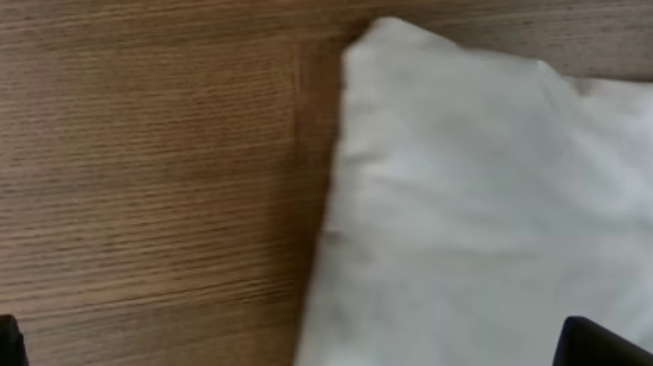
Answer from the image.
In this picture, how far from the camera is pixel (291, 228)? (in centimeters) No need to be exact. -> It's 23 centimeters away.
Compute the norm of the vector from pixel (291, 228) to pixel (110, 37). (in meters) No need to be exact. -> Around 0.10 meters.
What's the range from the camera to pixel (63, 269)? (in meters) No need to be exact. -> It's about 0.20 meters away.
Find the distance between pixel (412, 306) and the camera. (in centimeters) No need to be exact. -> Somewhere near 24 centimeters.
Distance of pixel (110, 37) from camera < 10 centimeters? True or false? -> False
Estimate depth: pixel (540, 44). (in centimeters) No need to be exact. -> 24 centimeters from the camera.
